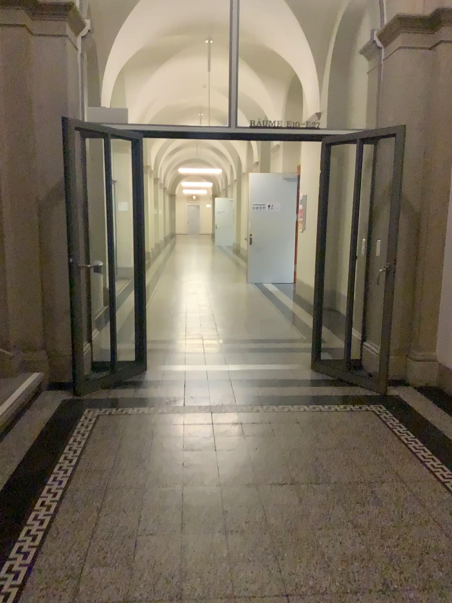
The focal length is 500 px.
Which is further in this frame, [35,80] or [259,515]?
[35,80]

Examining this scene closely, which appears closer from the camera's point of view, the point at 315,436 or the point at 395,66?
the point at 315,436

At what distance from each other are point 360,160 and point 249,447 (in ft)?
9.84

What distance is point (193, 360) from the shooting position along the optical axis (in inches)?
192

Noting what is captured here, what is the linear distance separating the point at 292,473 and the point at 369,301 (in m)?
2.34

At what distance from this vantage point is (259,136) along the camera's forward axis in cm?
441

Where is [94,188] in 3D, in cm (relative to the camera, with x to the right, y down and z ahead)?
(-122, -99, 465)

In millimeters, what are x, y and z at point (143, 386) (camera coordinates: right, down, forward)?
(-682, 765, 4195)

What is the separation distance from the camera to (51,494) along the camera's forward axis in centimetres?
256

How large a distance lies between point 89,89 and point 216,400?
2971 millimetres

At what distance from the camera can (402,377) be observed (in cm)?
441

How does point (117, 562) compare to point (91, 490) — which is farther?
point (91, 490)

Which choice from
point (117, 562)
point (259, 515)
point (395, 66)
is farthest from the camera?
point (395, 66)

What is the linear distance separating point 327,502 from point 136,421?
149 centimetres

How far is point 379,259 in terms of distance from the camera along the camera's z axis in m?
4.60

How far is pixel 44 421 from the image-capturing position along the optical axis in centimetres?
343

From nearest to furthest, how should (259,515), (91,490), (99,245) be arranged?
1. (259,515)
2. (91,490)
3. (99,245)

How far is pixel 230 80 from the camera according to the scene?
176 inches

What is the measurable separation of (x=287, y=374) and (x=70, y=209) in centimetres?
237

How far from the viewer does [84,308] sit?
447 centimetres

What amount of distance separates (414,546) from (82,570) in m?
1.42

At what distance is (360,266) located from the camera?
15.7 feet

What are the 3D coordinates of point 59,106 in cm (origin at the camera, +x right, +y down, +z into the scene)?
(-136, -154, 409)
